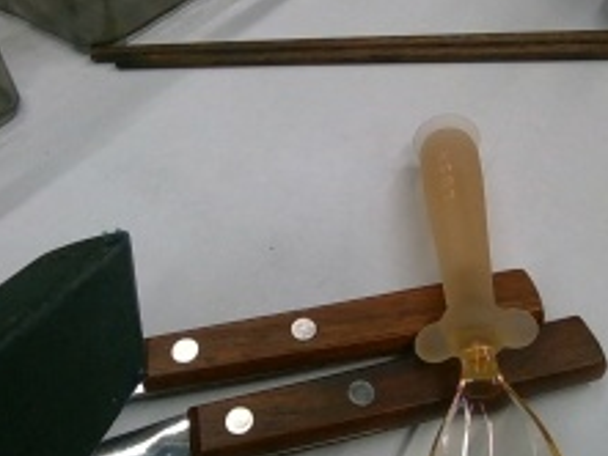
* **measured distance the chopsticks at (414,50) to the amber translucent spoon at (474,339) (m):** 0.135
* **spatial distance the spot at pixel (158,289) to the spot at pixel (592,78) (m):** 0.181
* **real distance the spot at pixel (518,94) to the spot at pixel (510,429) (m):** 0.140
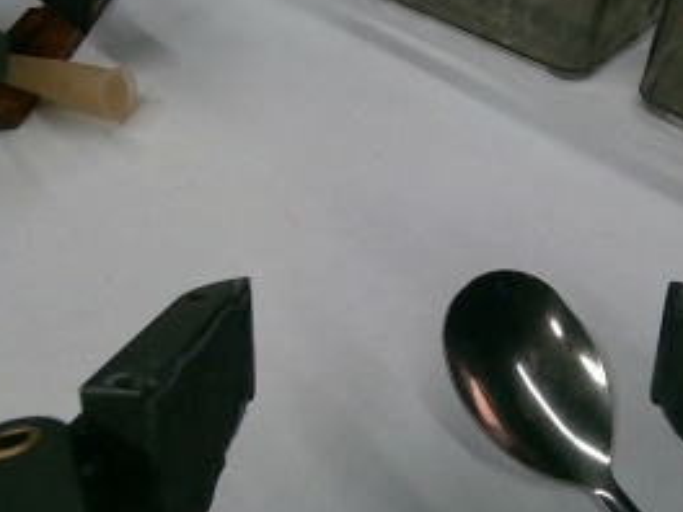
* **measured distance the spot at pixel (373,76) to the spot at pixel (218,21) (m):** 0.099
* **spatial distance the spoon at (529,373) to the tube at (76,84) (m):** 0.204
* **real distance the spot at pixel (542,190) to the spot at pixel (24,195) (m):** 0.184
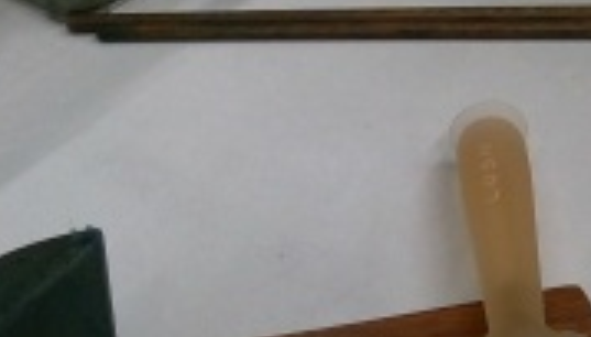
* **measured distance the spot at pixel (480,262) to the spot at pixel (34,107) (m):** 0.130
* **spatial distance the spot at pixel (589,206) to the spot at pixel (189,127) (m):** 0.111
* **real distance the spot at pixel (417,318) to the spot at pixel (387,97) (m):** 0.084
